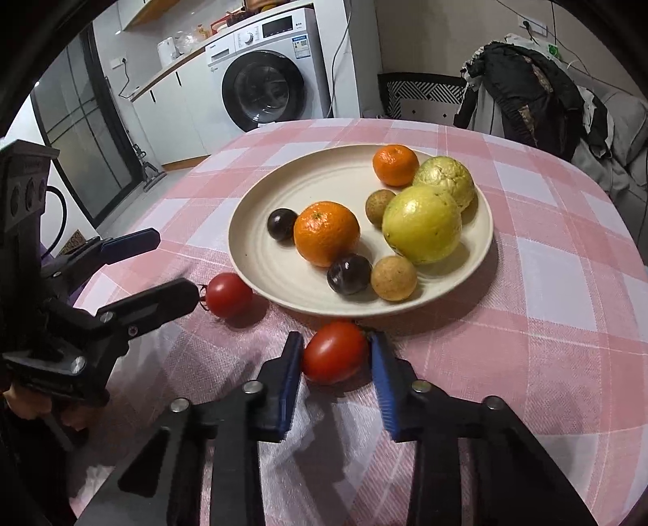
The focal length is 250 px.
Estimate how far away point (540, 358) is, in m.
0.105
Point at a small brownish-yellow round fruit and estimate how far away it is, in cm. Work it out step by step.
Location: (395, 278)
Edge pixels: (378, 262), (411, 295)
Size in the image = sqrt((411 - 378)^2 + (295 - 262)^2) = 47 px
True size: about 2.5 cm
Depth = focal length * true size / size in the image = 250 * 2.5 / 47 = 13.3 cm
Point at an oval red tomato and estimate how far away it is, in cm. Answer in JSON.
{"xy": [336, 353], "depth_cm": 10.6}
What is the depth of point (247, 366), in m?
0.134
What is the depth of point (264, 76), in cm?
94.2
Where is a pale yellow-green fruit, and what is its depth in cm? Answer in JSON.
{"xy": [421, 219], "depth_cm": 12.1}
